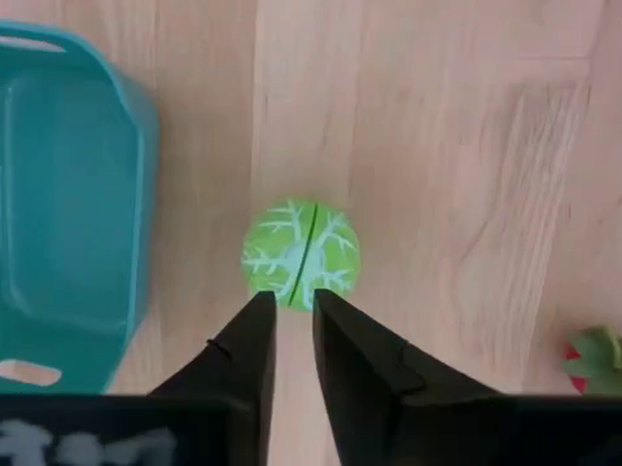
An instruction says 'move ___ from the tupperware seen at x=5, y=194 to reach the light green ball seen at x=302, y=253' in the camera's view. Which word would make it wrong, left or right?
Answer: left
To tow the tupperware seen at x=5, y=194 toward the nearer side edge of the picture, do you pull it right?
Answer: no
